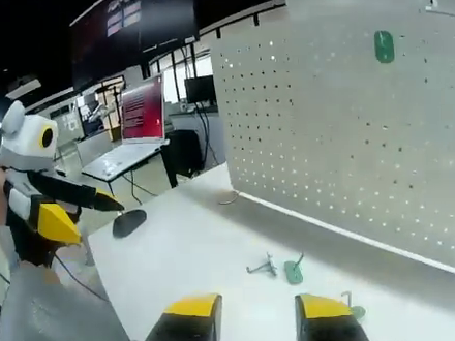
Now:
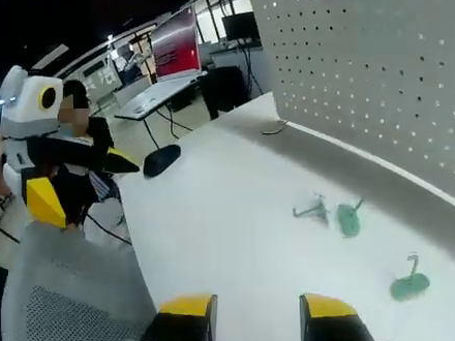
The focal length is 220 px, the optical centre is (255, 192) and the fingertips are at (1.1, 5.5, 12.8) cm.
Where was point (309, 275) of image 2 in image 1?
[263, 317]
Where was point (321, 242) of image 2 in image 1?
[271, 291]
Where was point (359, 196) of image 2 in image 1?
[300, 253]
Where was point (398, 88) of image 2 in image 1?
[334, 162]
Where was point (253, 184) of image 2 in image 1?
[212, 248]
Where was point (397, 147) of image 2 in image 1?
[332, 210]
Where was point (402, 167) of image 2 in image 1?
[334, 225]
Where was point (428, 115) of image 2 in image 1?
[362, 183]
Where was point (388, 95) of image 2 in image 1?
[327, 168]
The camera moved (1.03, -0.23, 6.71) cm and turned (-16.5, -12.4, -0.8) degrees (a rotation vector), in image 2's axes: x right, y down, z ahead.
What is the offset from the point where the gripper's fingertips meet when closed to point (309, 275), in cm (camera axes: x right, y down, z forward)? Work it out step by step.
Same point in image 1: (263, 317)
Lens distortion: too large to triangulate
Depth by eye ≈ 21.7 cm
Right of the camera ≈ 5.8 cm
Down from the camera ≈ 8.8 cm
Offset = (right, down, depth) − fingertips = (5.8, 8.8, 21.7) − (1.1, 5.5, 12.8) = (4.7, 3.3, 8.9) cm
If I closed now, would that point be between the fingertips? no
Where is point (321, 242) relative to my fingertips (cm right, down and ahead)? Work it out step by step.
Same point in image 1: (271, 291)
Lens distortion: too large to triangulate
Depth by eye ≈ 24.2 cm
Right of the camera ≈ 7.6 cm
Down from the camera ≈ 5.8 cm
Offset = (right, down, depth) − fingertips = (7.6, 5.8, 24.2) − (1.1, 5.5, 12.8) = (6.5, 0.3, 11.4) cm
If I closed now, would that point be between the fingertips? no
